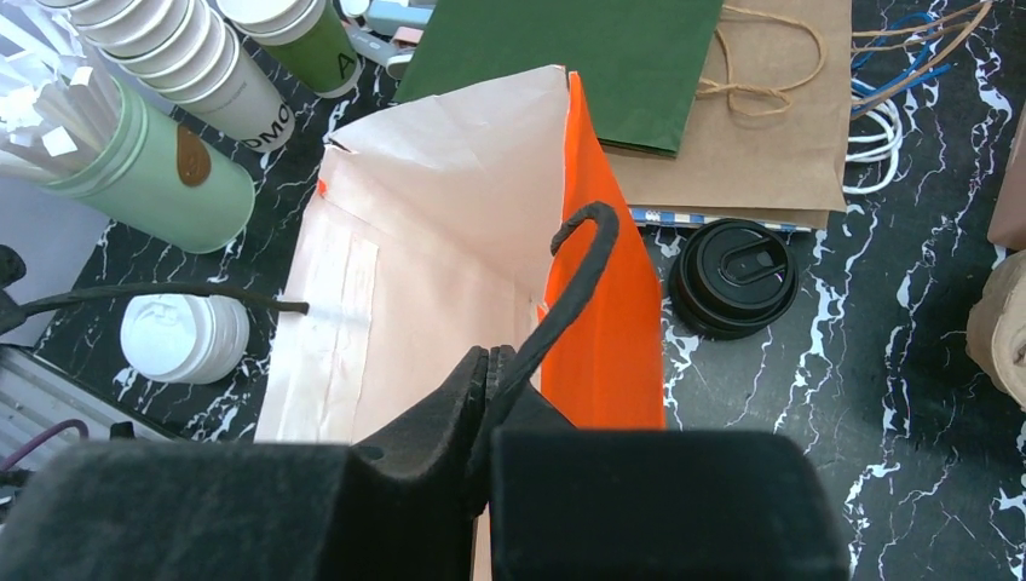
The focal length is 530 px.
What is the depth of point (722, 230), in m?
0.397
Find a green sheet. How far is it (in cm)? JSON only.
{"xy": [632, 45], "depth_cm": 45.1}
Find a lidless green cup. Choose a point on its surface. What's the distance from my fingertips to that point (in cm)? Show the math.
Where the fingertips would meet: at (486, 358), depth: about 14.9 cm
Lidless green cup: at (161, 182), depth: about 43.7 cm
Forward = object depth - fingertip depth = 43.7 - 14.9 = 28.8 cm
Right of the fingertips: about -28.9 cm
Down from the fingertips: about -11.3 cm
Total distance = sqrt(forward^2 + right^2 + down^2) = sqrt(28.8^2 + (-28.9)^2 + (-11.3)^2) = 42.3 cm
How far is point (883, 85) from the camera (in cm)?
44.0
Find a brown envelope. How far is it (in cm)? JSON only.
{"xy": [756, 170], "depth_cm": 40.6}
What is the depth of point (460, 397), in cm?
10.3
